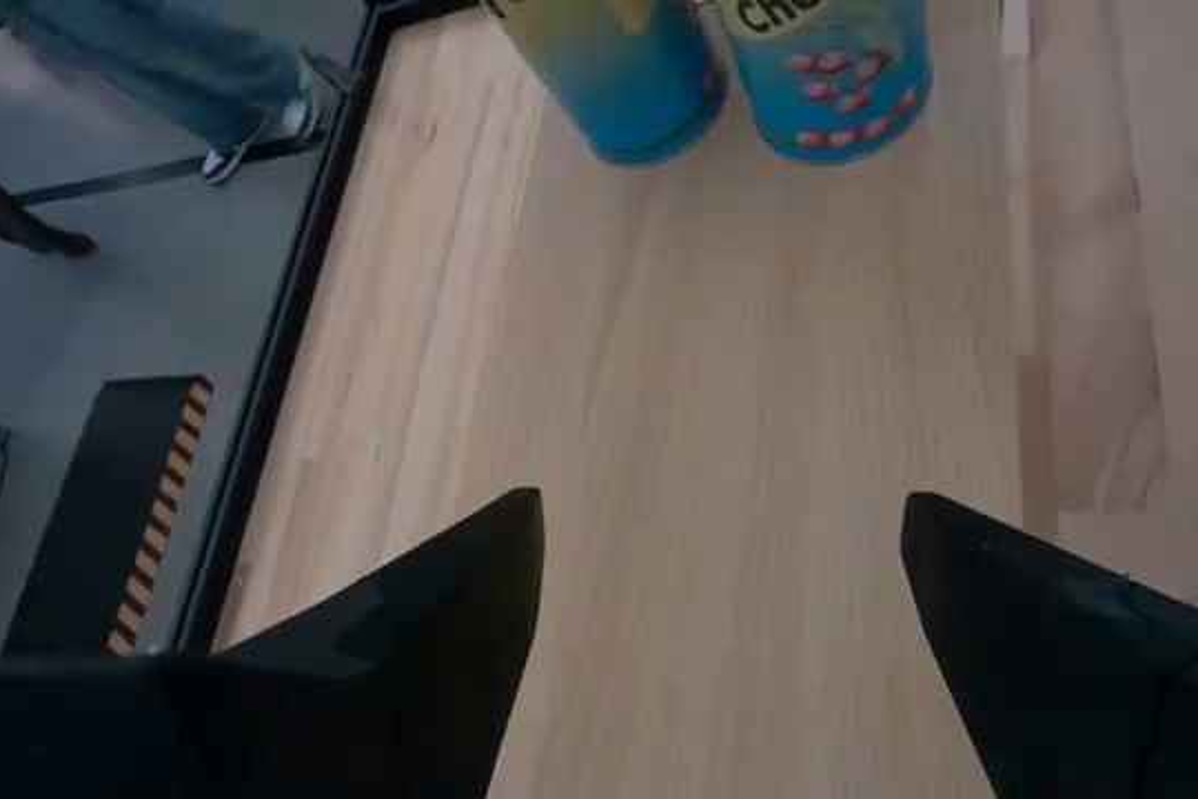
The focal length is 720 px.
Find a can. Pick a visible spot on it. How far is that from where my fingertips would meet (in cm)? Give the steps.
Where the fingertips would meet: pixel (739, 532), depth ≈ 11.0 cm
Can: pixel (833, 54), depth ≈ 23.2 cm
Ahead = object depth − fingertip depth = 23.2 − 11.0 = 12.2 cm
Right of the fingertips ≈ 4.2 cm
Down from the fingertips ≈ -13.3 cm
Total distance = √(ahead² + right² + down²) = √(12.2² + 4.2² + (-13.3)²) = 18.5 cm
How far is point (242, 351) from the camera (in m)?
1.95
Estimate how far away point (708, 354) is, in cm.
26.4
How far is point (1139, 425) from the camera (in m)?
0.34
